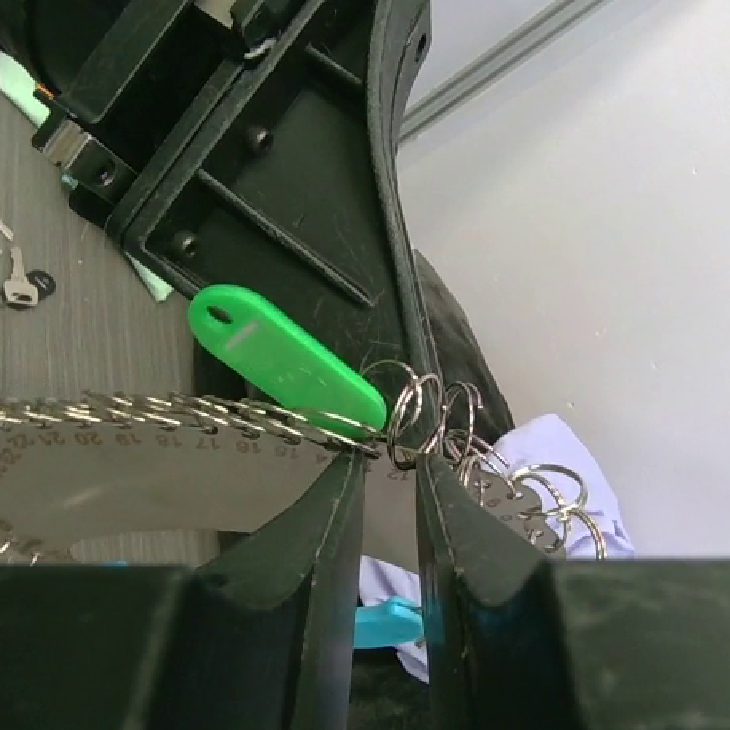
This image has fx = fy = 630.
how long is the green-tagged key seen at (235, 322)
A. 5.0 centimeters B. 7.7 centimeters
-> A
